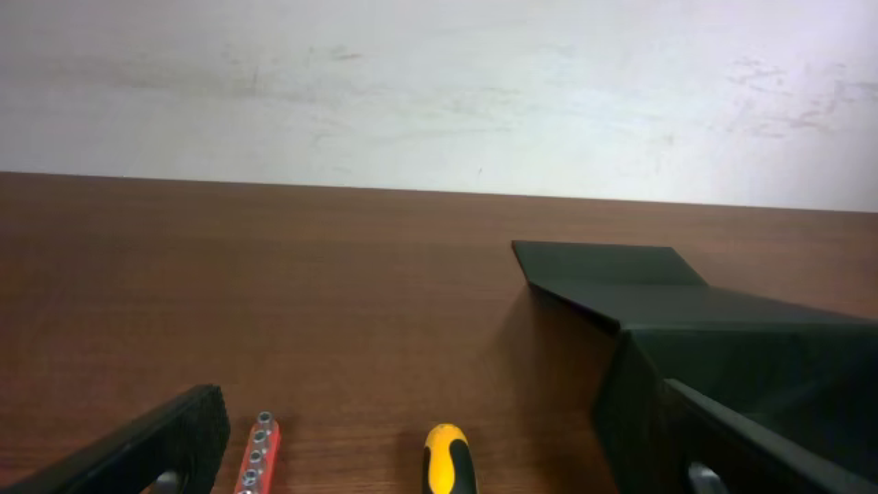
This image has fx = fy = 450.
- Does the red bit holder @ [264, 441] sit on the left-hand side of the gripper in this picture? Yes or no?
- Yes.
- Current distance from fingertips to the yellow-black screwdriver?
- 16.3 centimeters.
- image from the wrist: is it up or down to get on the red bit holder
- Down.
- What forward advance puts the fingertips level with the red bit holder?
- 10.9 centimeters.
